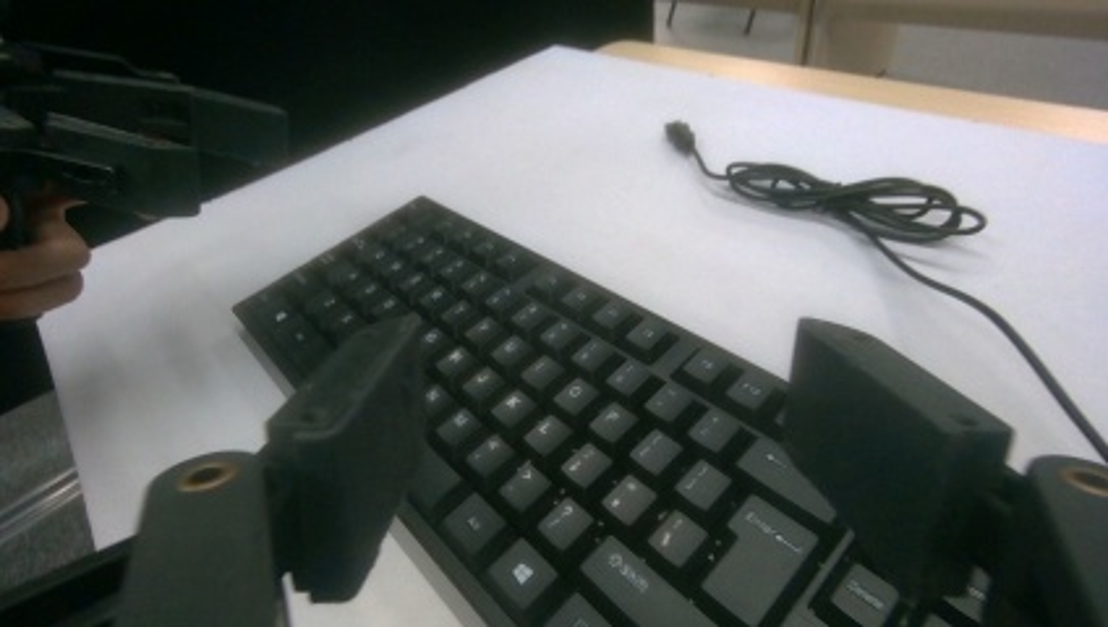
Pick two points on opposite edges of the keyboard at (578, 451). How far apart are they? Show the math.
Real size ≈ 12.6 cm
Edges: (441, 565), (711, 342)
Size in the image = √((711 − 441)² + (565 − 342)²) = 350 px
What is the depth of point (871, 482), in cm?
7.4
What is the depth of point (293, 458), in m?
0.065
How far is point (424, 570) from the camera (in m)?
0.192
